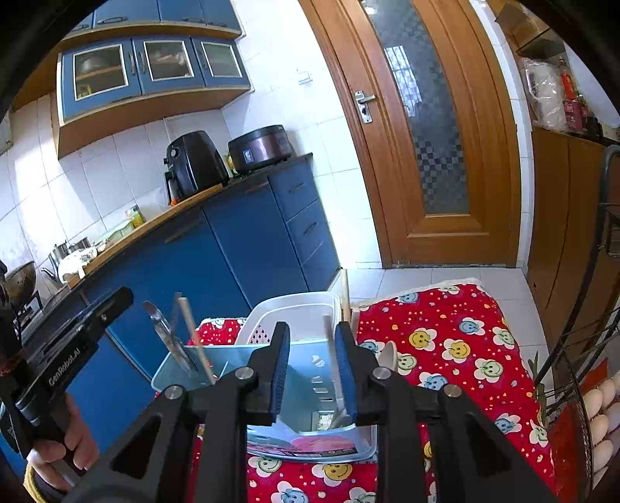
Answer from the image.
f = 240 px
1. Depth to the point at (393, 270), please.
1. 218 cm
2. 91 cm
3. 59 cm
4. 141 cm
4
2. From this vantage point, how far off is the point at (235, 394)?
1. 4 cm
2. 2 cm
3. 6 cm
3
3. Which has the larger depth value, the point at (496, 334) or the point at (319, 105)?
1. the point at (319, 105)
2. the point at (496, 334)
1
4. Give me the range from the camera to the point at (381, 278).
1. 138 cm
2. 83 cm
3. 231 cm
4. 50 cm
1
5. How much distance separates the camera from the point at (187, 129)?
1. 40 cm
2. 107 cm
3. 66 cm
2
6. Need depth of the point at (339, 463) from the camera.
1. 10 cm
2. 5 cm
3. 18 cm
3
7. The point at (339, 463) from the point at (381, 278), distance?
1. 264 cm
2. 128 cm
2
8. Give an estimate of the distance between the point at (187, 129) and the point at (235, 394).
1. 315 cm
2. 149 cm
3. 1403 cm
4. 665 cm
2
